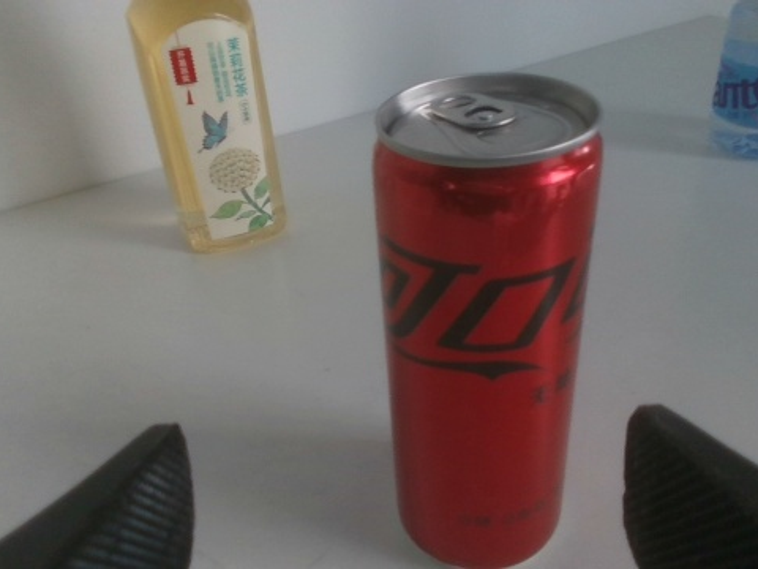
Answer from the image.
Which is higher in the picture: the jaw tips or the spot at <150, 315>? the spot at <150, 315>
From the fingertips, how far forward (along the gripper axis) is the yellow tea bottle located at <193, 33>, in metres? 0.269 m
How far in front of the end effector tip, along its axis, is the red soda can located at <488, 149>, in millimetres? 56 mm
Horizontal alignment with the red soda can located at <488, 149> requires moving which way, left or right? right
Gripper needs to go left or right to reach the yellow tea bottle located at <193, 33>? left
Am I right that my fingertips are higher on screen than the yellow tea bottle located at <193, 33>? no
